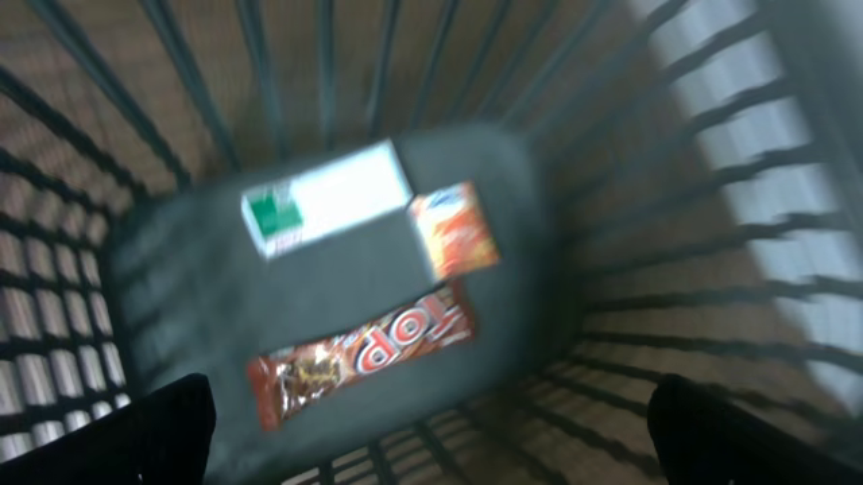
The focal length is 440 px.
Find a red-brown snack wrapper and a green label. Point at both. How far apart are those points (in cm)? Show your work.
Red-brown snack wrapper: pixel (301, 372), depth ≈ 33.1 cm
Green label: pixel (274, 208), depth ≈ 34.3 cm
Offset in the image plane ≈ 12.8 cm
Depth offset = 34.3 − 33.1 = 1.2 cm
Total distance = √(offset in the image plane² + depth offset²) = √(12.8² + 1.2²) = 12.9 cm
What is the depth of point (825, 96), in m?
0.205
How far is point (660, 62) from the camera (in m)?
0.276
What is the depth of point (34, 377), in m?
0.220
